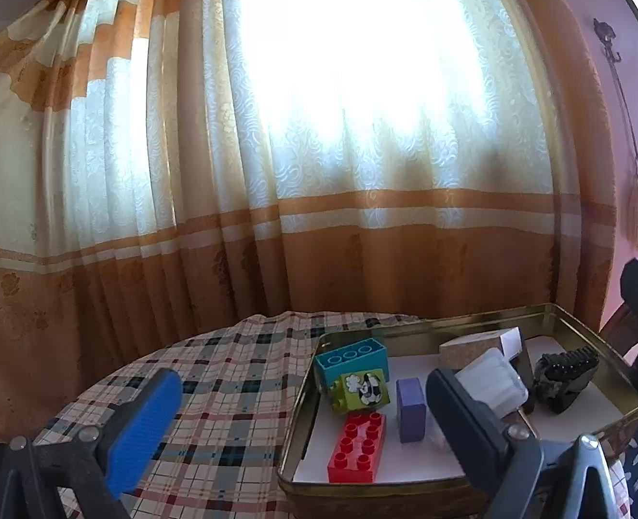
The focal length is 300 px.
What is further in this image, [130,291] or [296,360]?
[130,291]

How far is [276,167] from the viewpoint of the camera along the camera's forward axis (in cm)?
53.8

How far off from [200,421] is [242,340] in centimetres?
16.7

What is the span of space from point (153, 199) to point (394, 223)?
58.0 centimetres

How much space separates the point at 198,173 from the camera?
0.595 m

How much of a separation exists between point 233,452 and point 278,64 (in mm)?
633

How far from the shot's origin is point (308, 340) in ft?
1.318

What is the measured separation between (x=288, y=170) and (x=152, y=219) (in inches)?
17.47

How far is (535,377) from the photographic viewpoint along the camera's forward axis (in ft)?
0.611

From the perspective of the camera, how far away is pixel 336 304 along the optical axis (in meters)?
0.597

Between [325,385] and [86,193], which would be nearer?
[325,385]

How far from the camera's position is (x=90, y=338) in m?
0.932

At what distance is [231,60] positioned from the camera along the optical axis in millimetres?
527

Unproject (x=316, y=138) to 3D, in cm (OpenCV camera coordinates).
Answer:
(-0.3, -23.9, 55.1)

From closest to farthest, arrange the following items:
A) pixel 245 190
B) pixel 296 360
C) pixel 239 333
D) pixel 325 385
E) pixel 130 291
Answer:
1. pixel 325 385
2. pixel 296 360
3. pixel 239 333
4. pixel 245 190
5. pixel 130 291

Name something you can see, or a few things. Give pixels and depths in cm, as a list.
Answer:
- plaid table (214, 390): 30.1 cm
- red brick (358, 446): 18.0 cm
- purple block (410, 409): 18.8 cm

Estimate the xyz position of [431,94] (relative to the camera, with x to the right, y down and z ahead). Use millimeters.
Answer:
(192, -283, 420)

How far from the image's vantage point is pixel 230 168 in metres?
0.607
